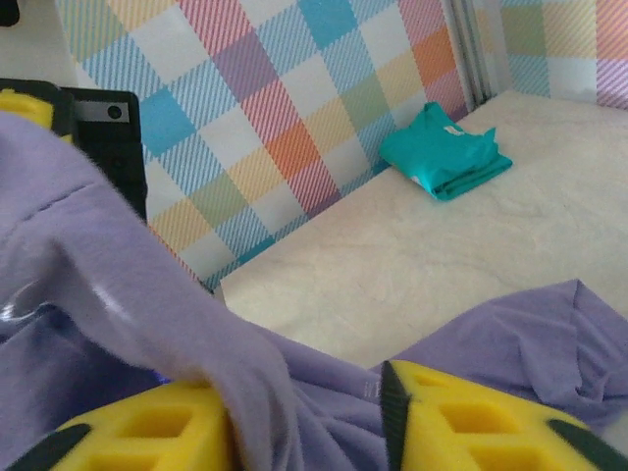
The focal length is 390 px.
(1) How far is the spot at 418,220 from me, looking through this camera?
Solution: Looks like 61.8 centimetres.
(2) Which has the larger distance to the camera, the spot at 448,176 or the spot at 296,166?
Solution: The spot at 296,166, it's more distant.
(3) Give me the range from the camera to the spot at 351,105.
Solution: I'd say 75.7 centimetres.
